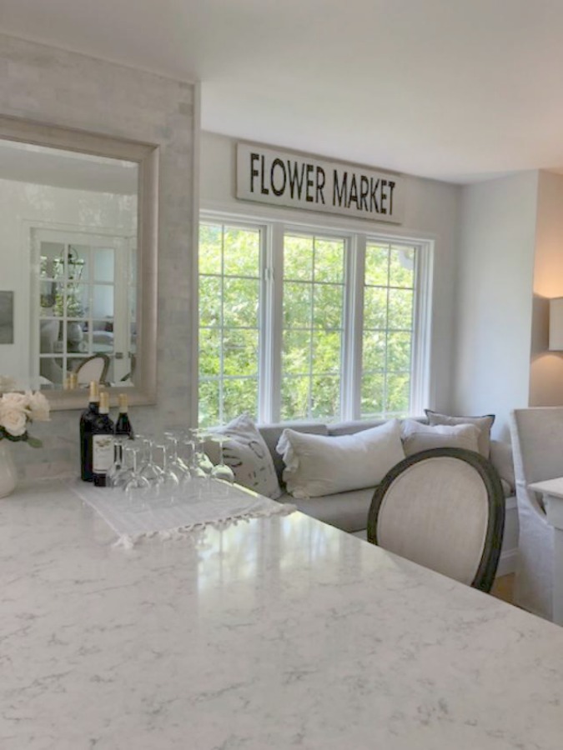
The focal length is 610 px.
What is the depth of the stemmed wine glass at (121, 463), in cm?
193.7
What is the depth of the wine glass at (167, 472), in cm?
191.6
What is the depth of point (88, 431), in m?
2.12
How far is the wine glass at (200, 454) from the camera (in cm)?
200.0
